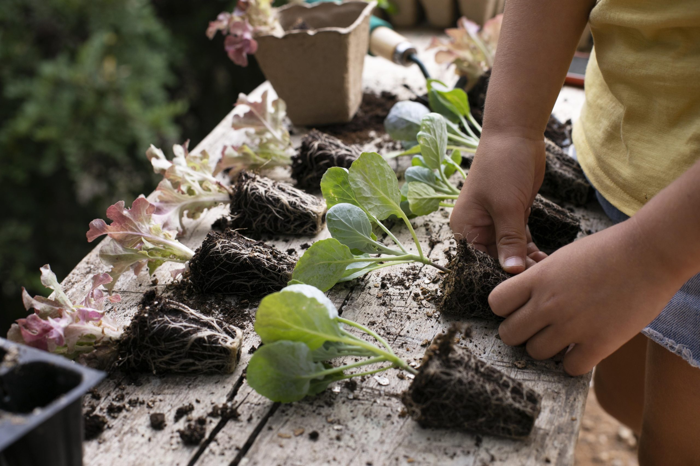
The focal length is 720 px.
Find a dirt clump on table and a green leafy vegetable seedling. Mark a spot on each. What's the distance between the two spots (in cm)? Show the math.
Dirt clump on table: pixel (469, 393), depth: about 30.0 cm
Green leafy vegetable seedling: pixel (309, 346), depth: about 32.1 cm
Gap across the image: about 7.0 cm
Depth gap = 32.1 - 30.0 = 2.1 cm
Total distance = sqrt(gap across the image^2 + depth gap^2) = sqrt(7.0^2 + 2.1^2) = 7.3 cm
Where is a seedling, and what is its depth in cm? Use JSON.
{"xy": [207, 261], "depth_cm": 38.6}
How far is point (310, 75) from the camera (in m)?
0.570
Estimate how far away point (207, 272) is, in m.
0.388
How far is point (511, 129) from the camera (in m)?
0.396
